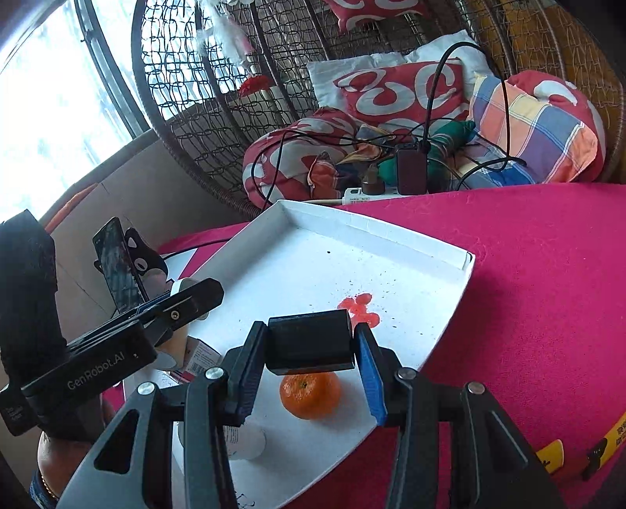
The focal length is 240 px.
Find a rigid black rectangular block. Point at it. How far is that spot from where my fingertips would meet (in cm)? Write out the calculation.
Where the fingertips would meet: pixel (312, 331), depth ≈ 12.9 cm
Rigid black rectangular block: pixel (310, 340), depth ≈ 11.4 cm
Ahead = object depth - fingertip depth = 11.4 - 12.9 = -1.5 cm
Right of the fingertips ≈ -0.1 cm
Down from the fingertips ≈ 0.1 cm
Straight-line distance = √(ahead² + right² + down²) = √((-1.5)² + (-0.1)² + 0.1²) = 1.5 cm
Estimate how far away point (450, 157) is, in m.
0.369
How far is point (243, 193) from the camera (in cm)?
42.4
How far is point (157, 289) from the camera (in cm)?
32.1
